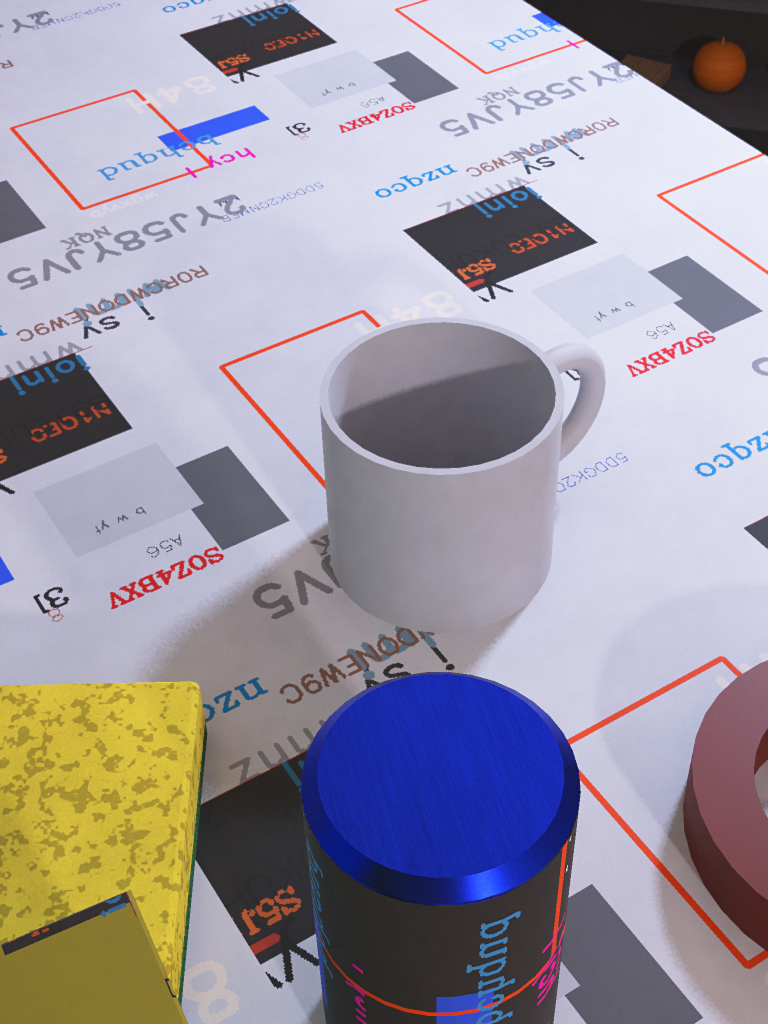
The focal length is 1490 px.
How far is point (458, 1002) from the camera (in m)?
0.361
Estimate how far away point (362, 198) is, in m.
0.747
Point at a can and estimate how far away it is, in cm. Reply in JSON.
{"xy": [440, 853], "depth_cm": 33.3}
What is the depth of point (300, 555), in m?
0.570
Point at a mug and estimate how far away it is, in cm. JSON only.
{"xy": [442, 418], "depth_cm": 57.7}
